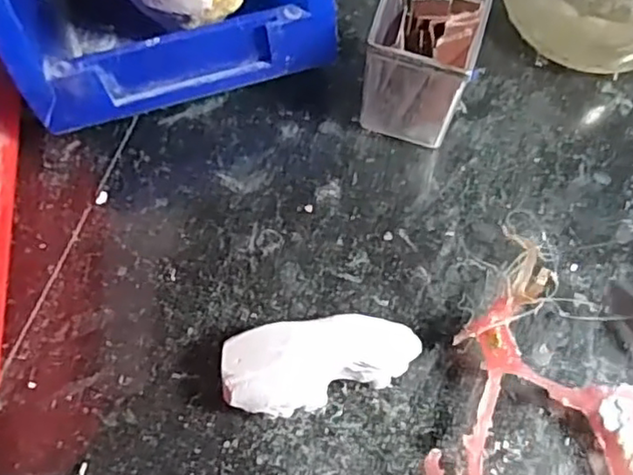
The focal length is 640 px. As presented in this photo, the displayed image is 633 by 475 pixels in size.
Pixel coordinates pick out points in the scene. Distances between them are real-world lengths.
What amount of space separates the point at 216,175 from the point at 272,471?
10.8cm

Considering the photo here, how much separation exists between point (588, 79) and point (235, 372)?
181mm

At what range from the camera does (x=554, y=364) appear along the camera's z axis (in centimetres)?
21.3

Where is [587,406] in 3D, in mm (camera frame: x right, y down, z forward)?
(86, 54, 194)

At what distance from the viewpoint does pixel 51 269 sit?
233 mm

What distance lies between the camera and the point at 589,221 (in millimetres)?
232

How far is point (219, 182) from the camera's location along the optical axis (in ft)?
0.80

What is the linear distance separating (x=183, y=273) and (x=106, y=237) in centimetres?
3.1

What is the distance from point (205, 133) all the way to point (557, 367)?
155 millimetres

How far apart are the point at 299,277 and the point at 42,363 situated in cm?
9.0

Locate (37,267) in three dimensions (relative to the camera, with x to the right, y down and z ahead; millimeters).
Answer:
(-97, 12, 233)

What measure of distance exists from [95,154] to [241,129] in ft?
0.18

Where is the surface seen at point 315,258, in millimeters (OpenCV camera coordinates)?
(0, 8, 231)

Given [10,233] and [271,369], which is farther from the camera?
[10,233]

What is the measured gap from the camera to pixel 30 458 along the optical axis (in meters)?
0.21

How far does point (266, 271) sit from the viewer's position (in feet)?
0.76

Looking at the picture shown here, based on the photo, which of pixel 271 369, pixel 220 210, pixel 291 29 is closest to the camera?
pixel 271 369

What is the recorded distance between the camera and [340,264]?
0.23 meters

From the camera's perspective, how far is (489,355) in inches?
7.81

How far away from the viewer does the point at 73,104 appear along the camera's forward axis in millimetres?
217

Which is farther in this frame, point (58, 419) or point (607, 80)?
point (607, 80)

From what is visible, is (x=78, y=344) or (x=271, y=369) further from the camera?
(x=78, y=344)

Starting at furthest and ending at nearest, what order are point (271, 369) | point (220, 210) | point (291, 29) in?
point (220, 210)
point (291, 29)
point (271, 369)
